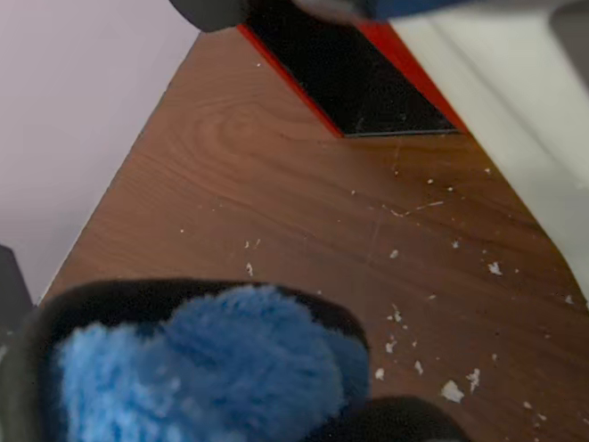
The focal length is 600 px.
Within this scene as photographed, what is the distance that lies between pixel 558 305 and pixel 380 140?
0.148 metres

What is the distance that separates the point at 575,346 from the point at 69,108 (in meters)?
0.567

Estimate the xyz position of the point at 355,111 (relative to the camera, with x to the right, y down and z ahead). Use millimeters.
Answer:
(37, -68, 417)

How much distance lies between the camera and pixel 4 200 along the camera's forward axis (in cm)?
64.1

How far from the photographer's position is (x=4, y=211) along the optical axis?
0.644 meters

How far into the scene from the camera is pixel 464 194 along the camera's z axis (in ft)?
1.092

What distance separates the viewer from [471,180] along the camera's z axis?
33.5 cm

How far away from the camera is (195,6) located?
0.973 feet

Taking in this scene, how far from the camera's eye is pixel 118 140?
0.707 meters

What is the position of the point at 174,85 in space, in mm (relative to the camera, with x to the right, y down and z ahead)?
(-131, -137, 633)

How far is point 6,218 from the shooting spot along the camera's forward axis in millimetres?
648

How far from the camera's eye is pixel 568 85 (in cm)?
9.6

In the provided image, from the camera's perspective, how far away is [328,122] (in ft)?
1.382

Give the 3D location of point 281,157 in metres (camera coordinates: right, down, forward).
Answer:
(-0.012, -0.044, 0.448)

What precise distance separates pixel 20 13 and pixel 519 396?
1.921ft

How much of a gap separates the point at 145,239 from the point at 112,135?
229 mm
